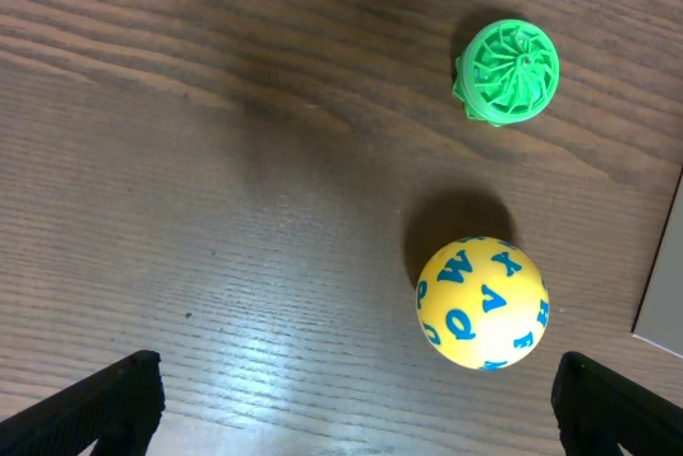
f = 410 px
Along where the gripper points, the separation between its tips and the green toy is 0.151 m.
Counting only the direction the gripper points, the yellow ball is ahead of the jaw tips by 0.080 m.
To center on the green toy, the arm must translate right.
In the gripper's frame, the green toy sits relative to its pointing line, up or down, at 0.056 m up.
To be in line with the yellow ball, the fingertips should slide 0.058 m right.
